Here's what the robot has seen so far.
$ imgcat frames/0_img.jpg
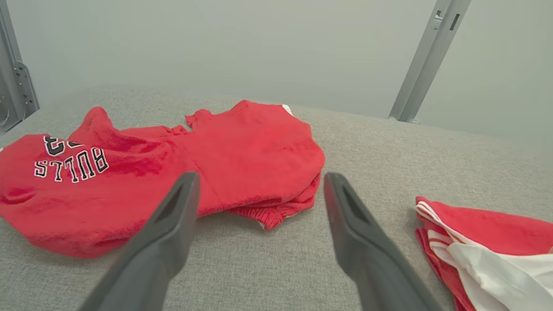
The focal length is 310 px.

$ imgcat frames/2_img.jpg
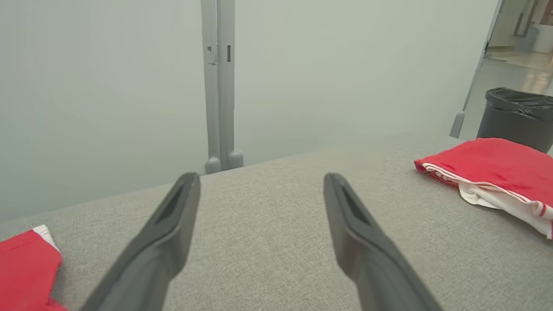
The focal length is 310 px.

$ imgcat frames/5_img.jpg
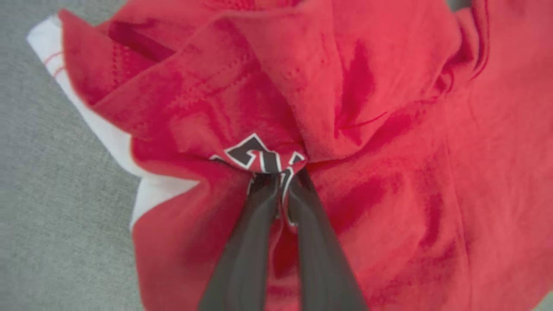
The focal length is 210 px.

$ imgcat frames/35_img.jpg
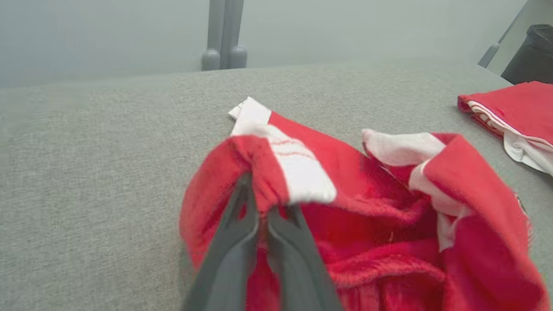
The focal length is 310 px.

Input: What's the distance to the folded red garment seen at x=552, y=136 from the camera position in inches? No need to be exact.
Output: 14 inches.
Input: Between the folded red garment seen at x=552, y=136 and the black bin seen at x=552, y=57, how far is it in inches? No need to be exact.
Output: 32 inches.
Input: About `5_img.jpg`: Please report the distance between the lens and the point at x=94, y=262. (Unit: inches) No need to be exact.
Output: 5 inches.
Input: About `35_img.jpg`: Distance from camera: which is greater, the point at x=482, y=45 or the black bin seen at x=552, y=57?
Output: The point at x=482, y=45.
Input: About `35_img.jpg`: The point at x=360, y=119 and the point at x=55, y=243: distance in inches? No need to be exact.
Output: 12 inches.
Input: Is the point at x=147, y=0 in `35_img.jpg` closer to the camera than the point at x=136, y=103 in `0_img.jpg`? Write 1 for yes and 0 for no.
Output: 0
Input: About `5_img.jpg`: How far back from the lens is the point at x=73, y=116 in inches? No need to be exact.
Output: 4 inches.
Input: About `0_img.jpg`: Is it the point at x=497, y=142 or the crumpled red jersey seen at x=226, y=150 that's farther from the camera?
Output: The point at x=497, y=142.
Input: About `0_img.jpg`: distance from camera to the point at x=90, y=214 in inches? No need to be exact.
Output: 8 inches.
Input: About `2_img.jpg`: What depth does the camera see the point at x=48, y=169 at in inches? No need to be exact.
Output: 23 inches.
